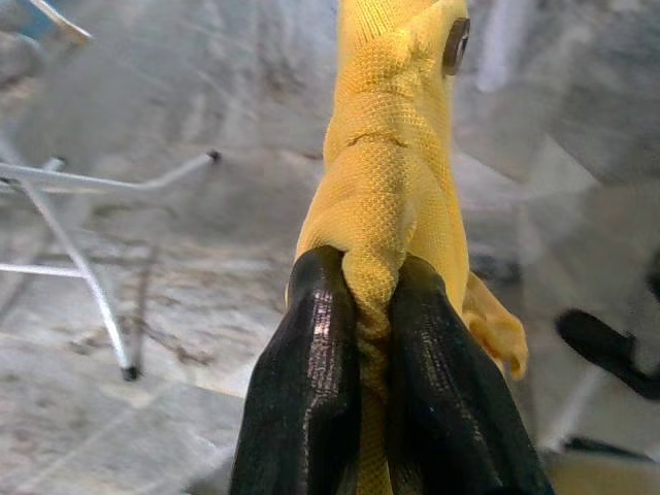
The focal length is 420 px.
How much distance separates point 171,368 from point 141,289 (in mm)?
214

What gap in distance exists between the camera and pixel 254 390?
61mm

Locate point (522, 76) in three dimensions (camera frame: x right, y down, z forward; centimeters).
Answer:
(45.5, -41.2, 102.0)

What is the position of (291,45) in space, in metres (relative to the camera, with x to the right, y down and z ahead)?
(-0.132, -0.591, 1.235)

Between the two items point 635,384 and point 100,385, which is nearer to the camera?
point 635,384

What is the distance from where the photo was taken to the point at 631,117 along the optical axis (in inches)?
36.33

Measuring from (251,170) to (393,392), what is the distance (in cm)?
102.7

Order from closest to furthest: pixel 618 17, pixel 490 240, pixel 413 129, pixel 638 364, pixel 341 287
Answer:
pixel 341 287
pixel 413 129
pixel 638 364
pixel 490 240
pixel 618 17

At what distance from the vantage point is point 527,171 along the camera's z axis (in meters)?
0.919

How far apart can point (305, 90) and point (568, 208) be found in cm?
71.7

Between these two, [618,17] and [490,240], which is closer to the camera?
[490,240]

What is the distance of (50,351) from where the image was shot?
0.950 m

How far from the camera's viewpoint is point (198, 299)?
92.5 centimetres

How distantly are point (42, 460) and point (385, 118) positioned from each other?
1083mm

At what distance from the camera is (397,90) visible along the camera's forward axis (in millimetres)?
101

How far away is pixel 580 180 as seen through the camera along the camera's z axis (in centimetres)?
89.5

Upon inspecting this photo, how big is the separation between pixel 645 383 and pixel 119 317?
1.021 m

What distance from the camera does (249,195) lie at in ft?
3.330

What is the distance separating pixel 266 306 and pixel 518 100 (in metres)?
0.756

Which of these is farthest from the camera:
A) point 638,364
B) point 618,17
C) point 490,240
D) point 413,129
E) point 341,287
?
point 618,17

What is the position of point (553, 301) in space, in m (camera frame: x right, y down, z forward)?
(0.411, 0.107, 0.789)

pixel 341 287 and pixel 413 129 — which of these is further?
pixel 413 129

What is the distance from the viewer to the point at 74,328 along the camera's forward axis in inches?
37.82
